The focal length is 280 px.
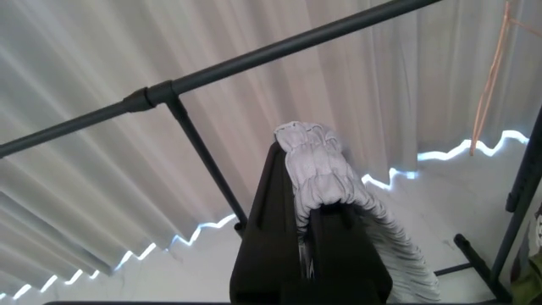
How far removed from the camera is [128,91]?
1.105 metres

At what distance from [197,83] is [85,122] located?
222 millimetres

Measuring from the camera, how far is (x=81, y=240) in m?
1.555

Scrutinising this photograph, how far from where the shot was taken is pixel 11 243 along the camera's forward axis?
1.523 m

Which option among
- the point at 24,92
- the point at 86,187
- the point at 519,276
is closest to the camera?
the point at 519,276

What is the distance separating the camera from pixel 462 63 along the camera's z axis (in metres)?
1.226

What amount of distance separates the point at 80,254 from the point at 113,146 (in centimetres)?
81.2

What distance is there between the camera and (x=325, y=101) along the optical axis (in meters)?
1.286

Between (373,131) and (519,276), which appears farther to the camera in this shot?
(373,131)

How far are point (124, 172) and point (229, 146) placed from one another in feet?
1.747

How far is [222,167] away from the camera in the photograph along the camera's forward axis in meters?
1.422

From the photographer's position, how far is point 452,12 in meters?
1.091

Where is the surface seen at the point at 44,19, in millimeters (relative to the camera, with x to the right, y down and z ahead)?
(-771, -460, 922)

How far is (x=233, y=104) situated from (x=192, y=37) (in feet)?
1.077

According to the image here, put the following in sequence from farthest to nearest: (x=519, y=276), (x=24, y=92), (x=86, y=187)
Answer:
(x=86, y=187) → (x=24, y=92) → (x=519, y=276)

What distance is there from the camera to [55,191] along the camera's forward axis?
1348 millimetres

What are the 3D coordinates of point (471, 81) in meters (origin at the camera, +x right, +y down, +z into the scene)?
(0.959, -0.345, 1.298)

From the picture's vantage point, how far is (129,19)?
0.951m

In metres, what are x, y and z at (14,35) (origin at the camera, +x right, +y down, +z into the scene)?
(-0.885, -0.411, 0.937)

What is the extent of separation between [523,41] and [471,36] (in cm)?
24.5

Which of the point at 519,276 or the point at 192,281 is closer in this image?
the point at 519,276

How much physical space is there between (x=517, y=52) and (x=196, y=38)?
139.1cm

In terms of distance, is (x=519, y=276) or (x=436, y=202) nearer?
(x=519, y=276)
